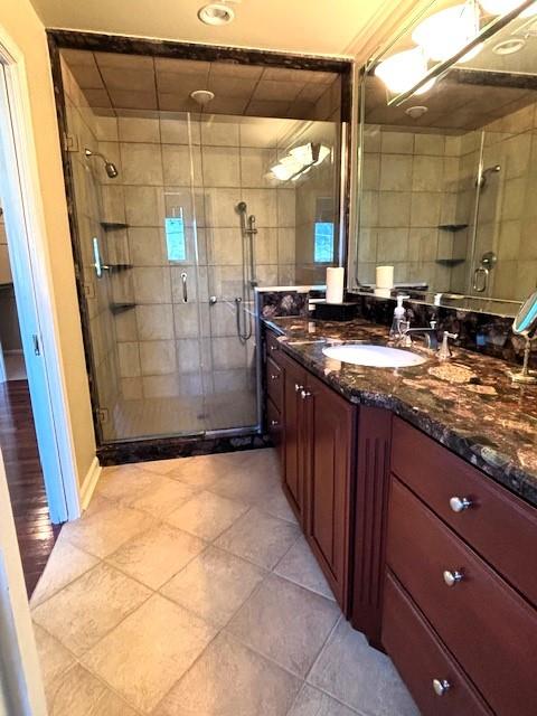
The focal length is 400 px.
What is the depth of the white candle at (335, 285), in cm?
236.3
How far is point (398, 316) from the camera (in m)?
1.77
